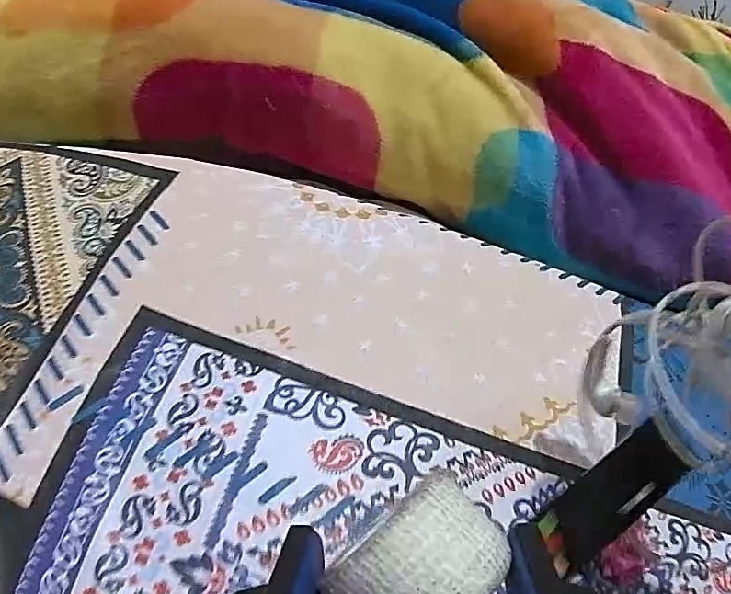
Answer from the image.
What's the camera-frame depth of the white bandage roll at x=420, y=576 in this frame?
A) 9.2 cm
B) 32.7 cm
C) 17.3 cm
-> A
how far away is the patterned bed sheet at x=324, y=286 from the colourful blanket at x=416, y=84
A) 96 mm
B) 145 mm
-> B
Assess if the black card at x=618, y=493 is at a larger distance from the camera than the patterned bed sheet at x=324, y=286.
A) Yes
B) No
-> B
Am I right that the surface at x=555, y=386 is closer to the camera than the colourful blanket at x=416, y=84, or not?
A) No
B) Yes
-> B
